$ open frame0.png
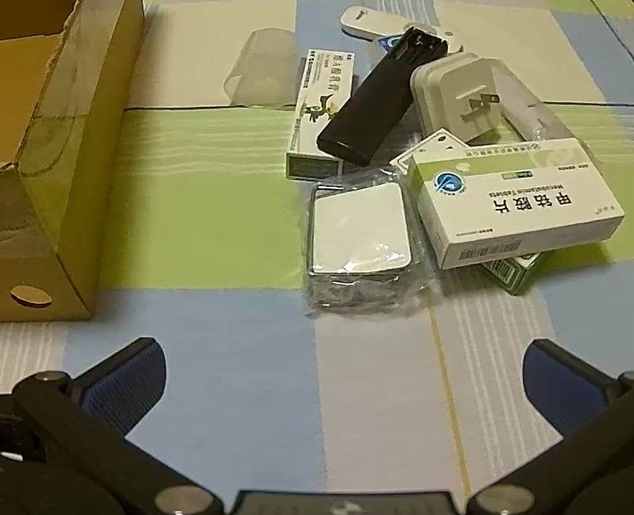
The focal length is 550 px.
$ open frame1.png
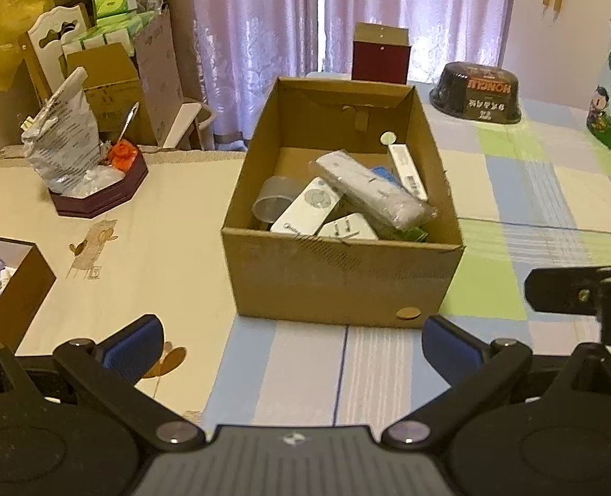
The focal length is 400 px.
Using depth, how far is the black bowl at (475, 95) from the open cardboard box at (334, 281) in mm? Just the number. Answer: 567
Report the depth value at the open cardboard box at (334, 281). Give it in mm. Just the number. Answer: 364
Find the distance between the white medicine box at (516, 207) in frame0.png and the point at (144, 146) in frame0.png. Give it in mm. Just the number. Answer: 269
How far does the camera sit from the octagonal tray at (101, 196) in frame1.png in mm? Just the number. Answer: 933
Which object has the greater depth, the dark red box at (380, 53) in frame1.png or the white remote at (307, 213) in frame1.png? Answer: dark red box
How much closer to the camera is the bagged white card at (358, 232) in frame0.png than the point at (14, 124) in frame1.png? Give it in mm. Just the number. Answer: 946
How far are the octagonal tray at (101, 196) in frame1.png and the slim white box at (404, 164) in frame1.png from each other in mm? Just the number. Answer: 793
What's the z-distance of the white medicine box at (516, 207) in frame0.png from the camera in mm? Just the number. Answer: 296
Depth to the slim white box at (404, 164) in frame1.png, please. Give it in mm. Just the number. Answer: 497
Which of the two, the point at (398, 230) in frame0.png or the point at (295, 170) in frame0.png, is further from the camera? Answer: point at (295, 170) in frame0.png
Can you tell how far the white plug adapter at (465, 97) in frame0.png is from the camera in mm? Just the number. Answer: 368
